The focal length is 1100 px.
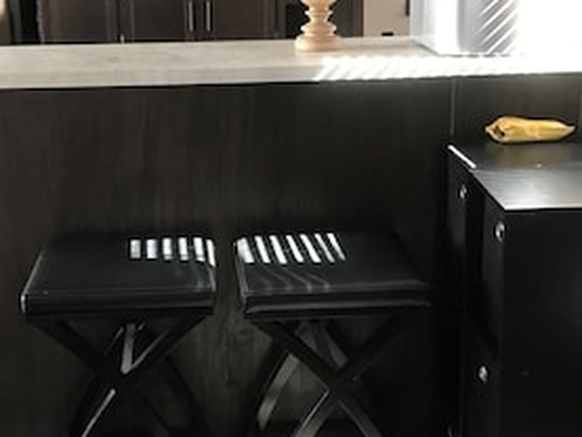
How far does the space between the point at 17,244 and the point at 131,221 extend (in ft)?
0.85

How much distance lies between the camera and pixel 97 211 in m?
2.41

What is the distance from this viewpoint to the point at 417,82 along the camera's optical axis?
2382mm

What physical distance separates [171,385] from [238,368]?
16 centimetres

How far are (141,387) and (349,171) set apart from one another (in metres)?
0.68

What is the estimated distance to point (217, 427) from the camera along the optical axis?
2583 millimetres

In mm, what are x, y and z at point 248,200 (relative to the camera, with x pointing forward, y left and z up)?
(2430, 94, 40)

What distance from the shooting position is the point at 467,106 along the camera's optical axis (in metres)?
2.40

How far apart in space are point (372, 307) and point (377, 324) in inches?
20.2

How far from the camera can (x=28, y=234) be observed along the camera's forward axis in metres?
2.41

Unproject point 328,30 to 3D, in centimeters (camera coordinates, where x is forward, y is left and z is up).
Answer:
(241, -8, 41)

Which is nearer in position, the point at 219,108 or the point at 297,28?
the point at 219,108

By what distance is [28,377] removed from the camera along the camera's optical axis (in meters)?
2.49

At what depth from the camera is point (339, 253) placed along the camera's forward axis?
2223 mm

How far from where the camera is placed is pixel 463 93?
239 cm

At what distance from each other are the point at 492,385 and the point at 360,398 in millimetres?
570

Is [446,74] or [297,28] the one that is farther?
[297,28]

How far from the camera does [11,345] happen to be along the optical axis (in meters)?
2.47

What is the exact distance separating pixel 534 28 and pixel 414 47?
295mm

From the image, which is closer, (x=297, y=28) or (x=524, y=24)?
(x=524, y=24)

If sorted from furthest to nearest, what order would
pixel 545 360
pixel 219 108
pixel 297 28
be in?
pixel 297 28 > pixel 219 108 > pixel 545 360

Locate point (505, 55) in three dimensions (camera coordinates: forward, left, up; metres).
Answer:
(2.29, -0.44, 0.34)

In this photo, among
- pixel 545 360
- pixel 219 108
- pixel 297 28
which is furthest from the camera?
pixel 297 28
